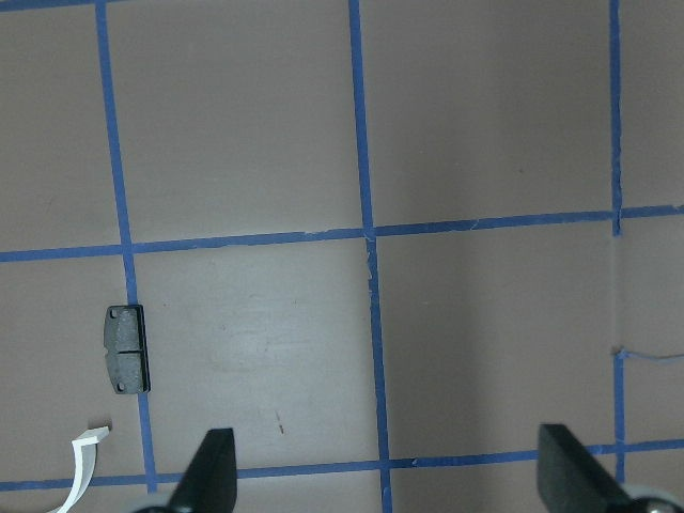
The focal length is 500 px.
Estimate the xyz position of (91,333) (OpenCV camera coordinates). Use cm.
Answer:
(-25.5, 7.6, 49.8)

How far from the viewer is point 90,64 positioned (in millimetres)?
473

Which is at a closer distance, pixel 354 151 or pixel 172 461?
pixel 354 151

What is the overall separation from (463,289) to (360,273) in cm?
10.3

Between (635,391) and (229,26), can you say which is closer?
(229,26)

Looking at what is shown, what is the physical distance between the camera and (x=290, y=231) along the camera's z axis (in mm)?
487

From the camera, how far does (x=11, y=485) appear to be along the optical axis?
0.51m

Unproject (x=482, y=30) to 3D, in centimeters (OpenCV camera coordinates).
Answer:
(13.0, -21.5, 46.7)

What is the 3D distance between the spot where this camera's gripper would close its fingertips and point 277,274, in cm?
34.3

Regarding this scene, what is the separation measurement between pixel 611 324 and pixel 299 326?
1.022 feet

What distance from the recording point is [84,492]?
0.51 metres

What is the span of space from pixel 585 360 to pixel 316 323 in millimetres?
272

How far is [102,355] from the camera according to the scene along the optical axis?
50.0 centimetres

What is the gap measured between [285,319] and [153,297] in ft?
0.44

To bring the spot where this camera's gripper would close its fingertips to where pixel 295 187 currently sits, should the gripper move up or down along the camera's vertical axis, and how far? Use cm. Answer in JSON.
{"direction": "up", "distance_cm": 12.7}

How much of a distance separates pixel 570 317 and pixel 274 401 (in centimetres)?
30.9

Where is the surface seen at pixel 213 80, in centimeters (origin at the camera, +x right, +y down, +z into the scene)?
(-12.6, -17.0, 47.3)

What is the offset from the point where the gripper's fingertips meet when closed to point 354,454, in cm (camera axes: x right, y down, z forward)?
(-0.3, 14.4, 34.8)

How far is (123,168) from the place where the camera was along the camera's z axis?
1.582 ft

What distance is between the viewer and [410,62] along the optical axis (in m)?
0.47

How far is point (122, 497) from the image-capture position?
51.5cm

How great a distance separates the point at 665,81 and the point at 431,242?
0.883 feet

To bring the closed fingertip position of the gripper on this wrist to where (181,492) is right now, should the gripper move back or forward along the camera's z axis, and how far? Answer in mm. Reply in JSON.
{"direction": "back", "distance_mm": 49}

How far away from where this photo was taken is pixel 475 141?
1.567 feet
